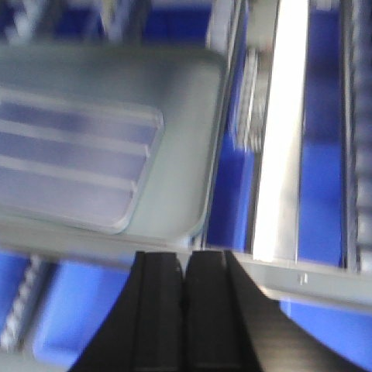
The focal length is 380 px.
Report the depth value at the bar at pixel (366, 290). ~327mm
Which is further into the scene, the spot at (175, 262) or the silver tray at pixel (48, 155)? the silver tray at pixel (48, 155)
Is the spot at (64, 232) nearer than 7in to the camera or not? no
